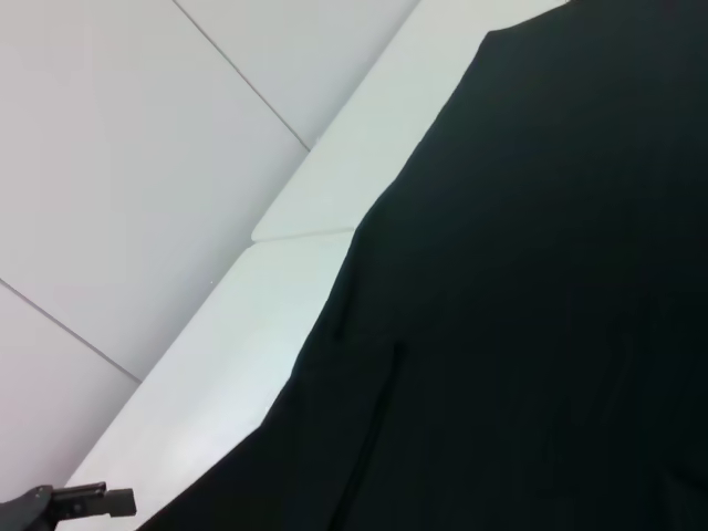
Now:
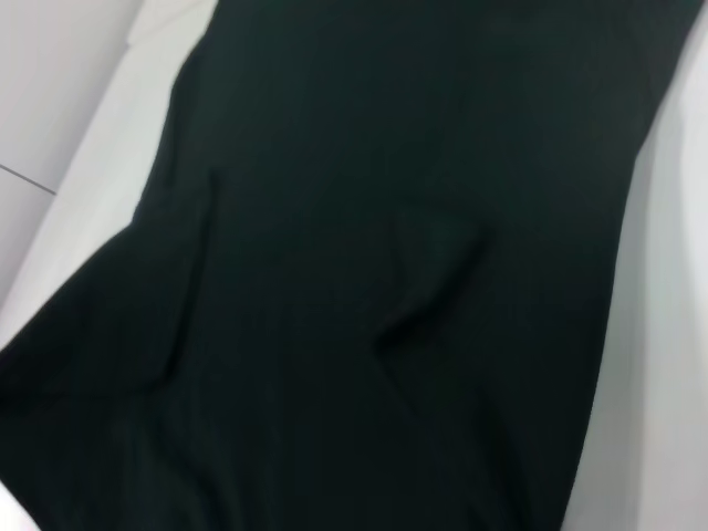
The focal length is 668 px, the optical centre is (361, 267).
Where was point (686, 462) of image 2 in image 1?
out of view
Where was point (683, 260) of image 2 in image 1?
out of view
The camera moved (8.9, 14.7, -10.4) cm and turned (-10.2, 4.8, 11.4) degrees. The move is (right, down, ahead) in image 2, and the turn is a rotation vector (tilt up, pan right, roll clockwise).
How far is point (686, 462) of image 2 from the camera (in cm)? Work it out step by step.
Match in image 1: out of view, so can't triangulate
Estimated depth ≈ 24.1 cm
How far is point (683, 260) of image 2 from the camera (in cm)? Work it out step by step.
Match in image 1: out of view, so can't triangulate
Estimated depth ≈ 27.3 cm
